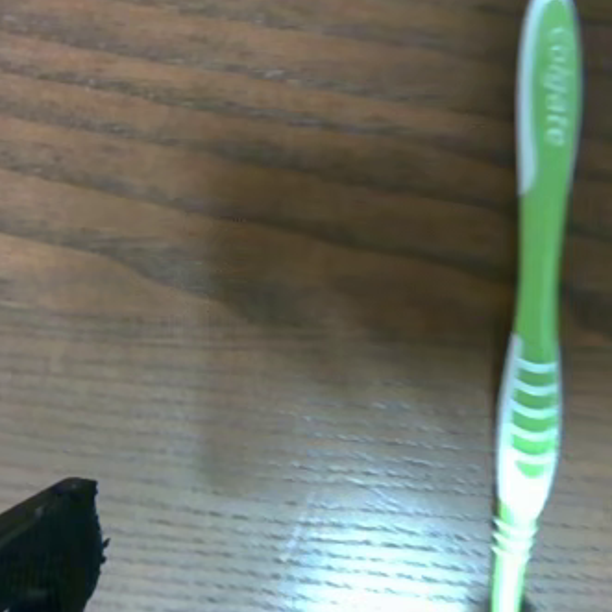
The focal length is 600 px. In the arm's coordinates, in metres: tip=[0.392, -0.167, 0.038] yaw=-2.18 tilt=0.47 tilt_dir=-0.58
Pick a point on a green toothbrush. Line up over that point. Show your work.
Green toothbrush: pixel (548, 52)
Where the gripper would land: (368, 440)
Error right in the picture ≈ 0.038 m
Error up in the picture ≈ 0.087 m
Picture right, in the arm's axes = (cos(yaw), sin(yaw)) = (cos(-2.18), sin(-2.18)) = (-0.572, -0.820)
Picture up, in the arm's axes = (-sin(yaw), cos(yaw)) = (0.820, -0.572)
Move = error right × picture right + error up × picture up = 0.038 × (-0.572, -0.820) + 0.087 × (0.820, -0.572) = (0.050, -0.081) m
Target = tip + move = (0.392, -0.167) + (0.050, -0.081) = (0.442, -0.248) m
Distance to move = √(0.050² + (-0.081)²) = 0.095 m
Lined up before moving (within 0.02 m)? 0.095 ≥ 0.02, so no
